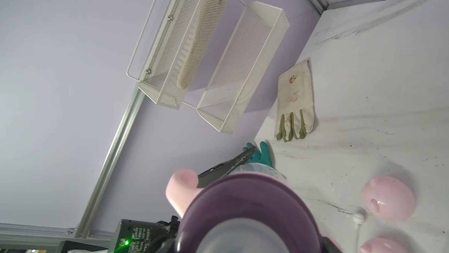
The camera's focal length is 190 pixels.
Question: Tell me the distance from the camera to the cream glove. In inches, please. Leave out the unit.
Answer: 21.7

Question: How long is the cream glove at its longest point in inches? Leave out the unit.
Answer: 9.3

